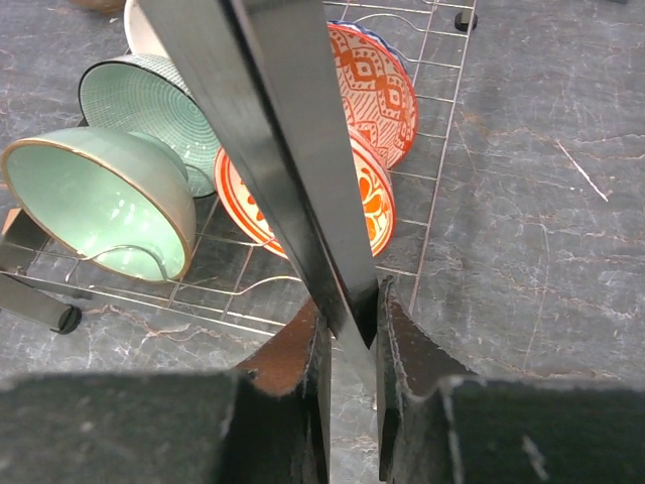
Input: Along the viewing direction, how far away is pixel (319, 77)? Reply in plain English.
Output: Maybe 62 millimeters.
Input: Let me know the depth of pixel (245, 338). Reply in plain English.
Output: Around 331 millimeters.
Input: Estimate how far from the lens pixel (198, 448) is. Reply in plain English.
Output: That's 32 millimeters.
